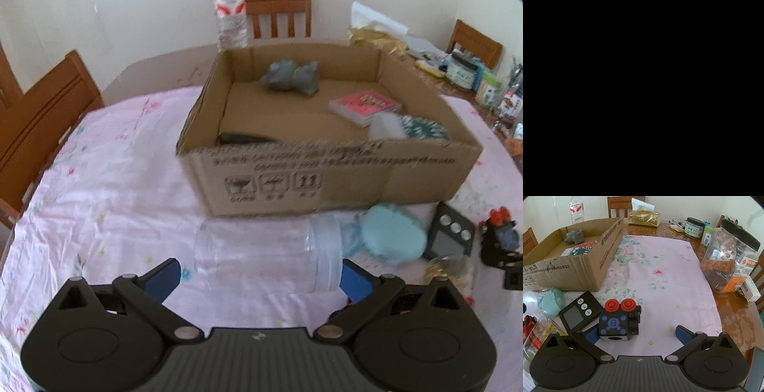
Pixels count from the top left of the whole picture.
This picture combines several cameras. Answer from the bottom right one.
proximity winner the black digital timer at <580, 312> vs the spot at pixel <684, 283>: The black digital timer at <580, 312>.
the seed jar at <694, 227> / the box at <568, 271> distance: 42 cm.
the tissue pack at <643, 219> distance to camera: 38 cm.
camera range to the seed jar at <694, 227>: 32 cm.
the box at <568, 271> z distance from camera: 14 cm.
